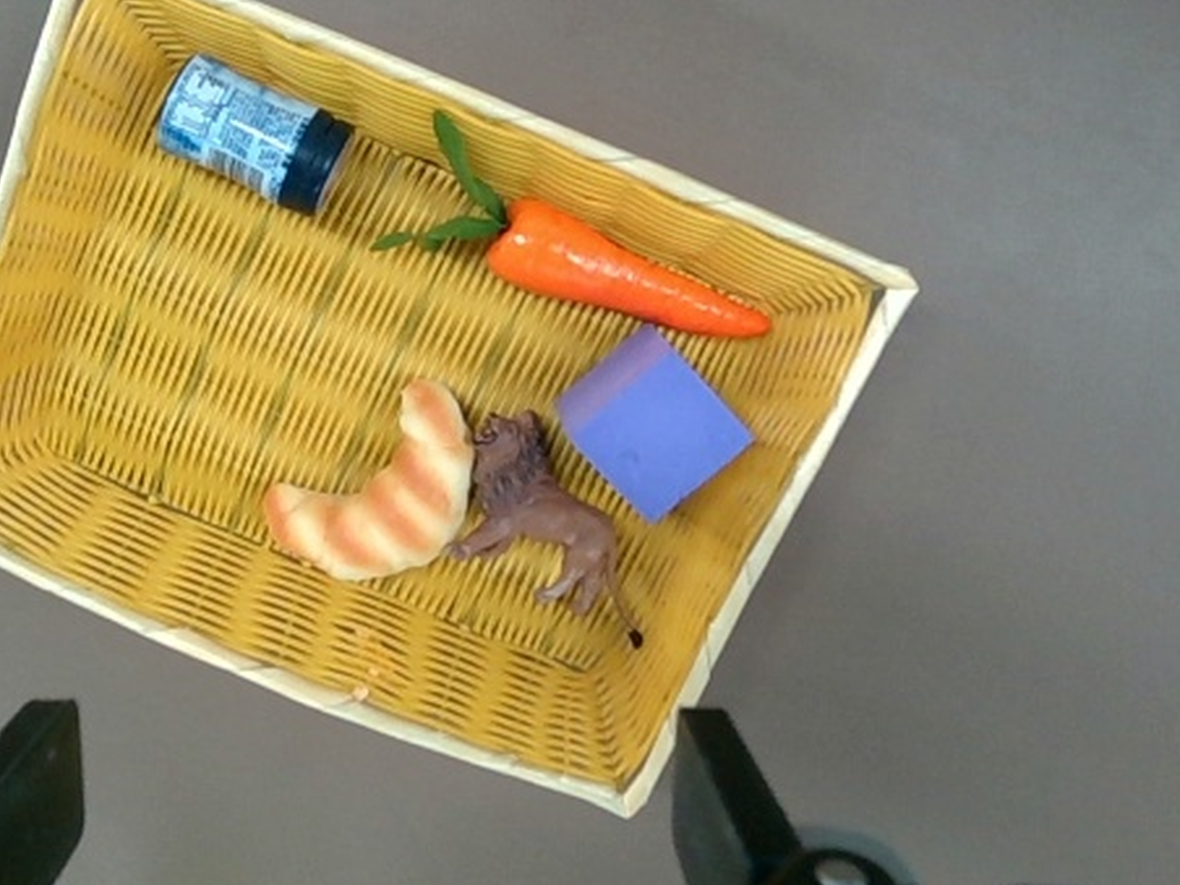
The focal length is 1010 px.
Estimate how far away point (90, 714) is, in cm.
56.3
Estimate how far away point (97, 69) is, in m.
0.45
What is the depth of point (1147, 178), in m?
0.49
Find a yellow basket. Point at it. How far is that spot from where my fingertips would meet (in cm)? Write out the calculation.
Where the fingertips would meet: pixel (389, 729), depth ≈ 16.4 cm
Yellow basket: pixel (6, 283), depth ≈ 45.9 cm
Ahead = object depth - fingertip depth = 45.9 - 16.4 = 29.5 cm
Right of the fingertips ≈ -19.4 cm
Down from the fingertips ≈ -9.6 cm
Distance = √(ahead² + right² + down²) = √(29.5² + (-19.4)² + (-9.6)²) = 36.6 cm
